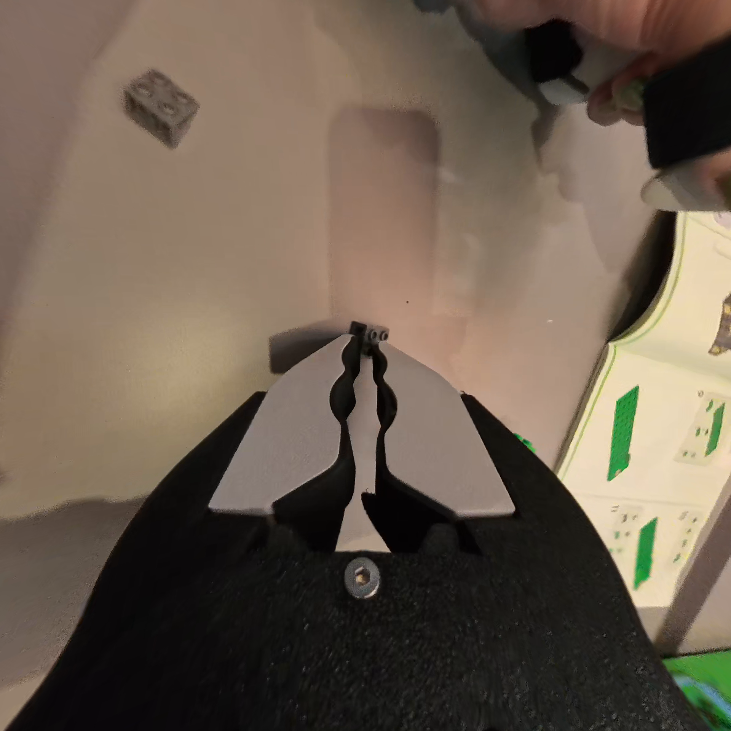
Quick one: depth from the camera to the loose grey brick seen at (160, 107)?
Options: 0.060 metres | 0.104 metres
0.104 metres
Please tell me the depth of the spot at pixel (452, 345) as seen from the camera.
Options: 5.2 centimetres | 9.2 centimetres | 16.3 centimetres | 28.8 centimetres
16.3 centimetres
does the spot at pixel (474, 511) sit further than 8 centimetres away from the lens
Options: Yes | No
No
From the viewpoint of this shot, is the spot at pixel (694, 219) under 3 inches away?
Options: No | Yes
No
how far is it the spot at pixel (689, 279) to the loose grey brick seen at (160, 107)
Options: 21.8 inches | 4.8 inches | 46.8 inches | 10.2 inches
10.2 inches
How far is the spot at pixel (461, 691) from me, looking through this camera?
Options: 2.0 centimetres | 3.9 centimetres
3.9 centimetres
